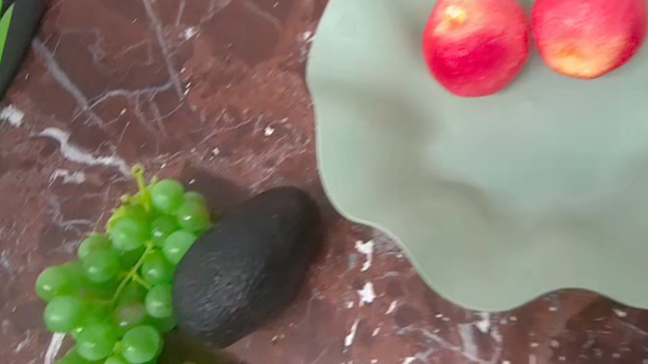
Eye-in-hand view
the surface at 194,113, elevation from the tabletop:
0.0 inches
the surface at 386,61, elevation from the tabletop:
1.3 inches
